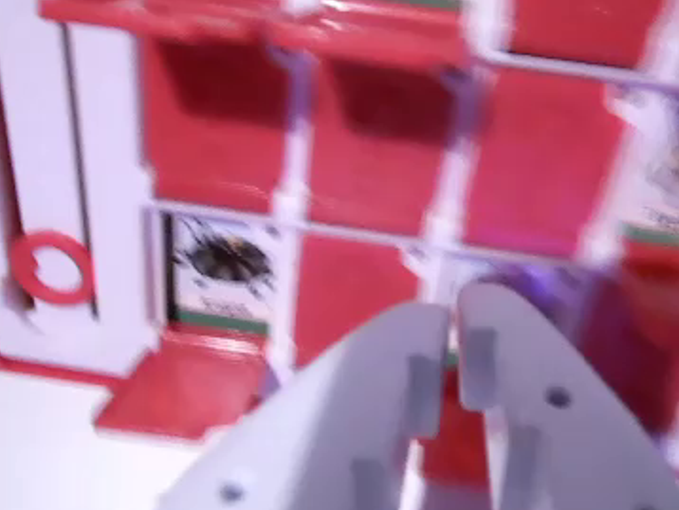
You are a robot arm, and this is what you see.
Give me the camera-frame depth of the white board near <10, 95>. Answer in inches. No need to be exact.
That's 5 inches.
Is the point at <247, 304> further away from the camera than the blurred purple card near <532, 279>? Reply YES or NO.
YES
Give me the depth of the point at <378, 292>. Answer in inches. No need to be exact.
I'd say 6 inches.
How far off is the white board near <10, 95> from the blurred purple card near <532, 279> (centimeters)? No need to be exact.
Close to 11 centimeters.
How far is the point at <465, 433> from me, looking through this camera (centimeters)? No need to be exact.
I'd estimate 14 centimeters.
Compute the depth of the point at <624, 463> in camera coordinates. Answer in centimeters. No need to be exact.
That's 6 centimeters.
